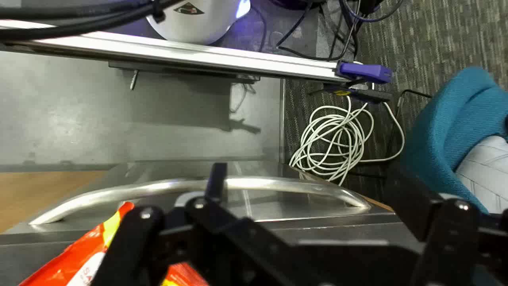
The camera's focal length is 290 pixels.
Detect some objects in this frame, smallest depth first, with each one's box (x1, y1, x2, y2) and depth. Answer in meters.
1. white plastic device: [147, 0, 251, 45], 0.404 m
2. purple clamp: [335, 62, 392, 84], 0.477 m
3. teal chair: [400, 68, 508, 213], 1.091 m
4. coiled white cable: [289, 96, 405, 185], 1.429 m

